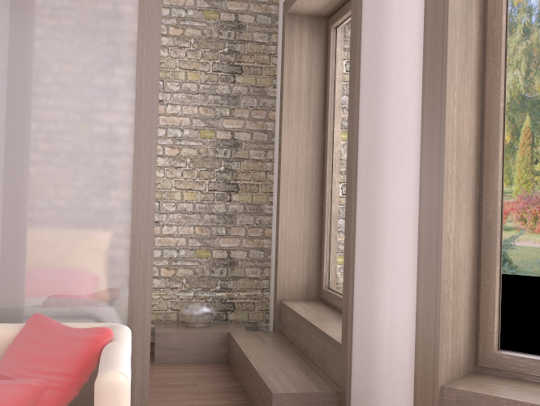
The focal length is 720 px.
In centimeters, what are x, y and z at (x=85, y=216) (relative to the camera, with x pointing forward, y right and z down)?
(312, -79, 6)

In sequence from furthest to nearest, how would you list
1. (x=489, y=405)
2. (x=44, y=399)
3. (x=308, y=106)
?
(x=308, y=106), (x=489, y=405), (x=44, y=399)

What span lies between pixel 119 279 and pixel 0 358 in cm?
58

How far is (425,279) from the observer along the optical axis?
3.19 metres

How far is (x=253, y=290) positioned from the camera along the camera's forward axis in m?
6.13

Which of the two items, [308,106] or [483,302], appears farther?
[308,106]

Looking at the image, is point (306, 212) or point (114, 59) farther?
point (306, 212)

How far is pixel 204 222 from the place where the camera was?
6047 mm

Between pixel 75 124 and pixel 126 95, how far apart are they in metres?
0.25

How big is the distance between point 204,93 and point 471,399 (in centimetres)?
372

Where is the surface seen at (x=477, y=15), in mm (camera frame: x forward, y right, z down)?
(3372, 983, -887)

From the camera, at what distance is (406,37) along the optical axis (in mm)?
3301

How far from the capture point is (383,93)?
3456 millimetres

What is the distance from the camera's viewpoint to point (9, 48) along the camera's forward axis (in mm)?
3056

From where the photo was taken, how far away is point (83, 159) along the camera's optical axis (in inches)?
123

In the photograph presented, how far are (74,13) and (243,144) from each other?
3.08 metres

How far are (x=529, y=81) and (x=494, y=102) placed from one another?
18 cm

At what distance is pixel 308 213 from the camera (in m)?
5.76

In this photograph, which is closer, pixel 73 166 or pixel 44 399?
pixel 44 399

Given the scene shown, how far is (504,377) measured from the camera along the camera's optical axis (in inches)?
131

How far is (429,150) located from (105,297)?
1557mm

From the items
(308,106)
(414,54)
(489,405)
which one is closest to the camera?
(489,405)

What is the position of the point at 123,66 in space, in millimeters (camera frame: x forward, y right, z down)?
(3145, -640, -595)
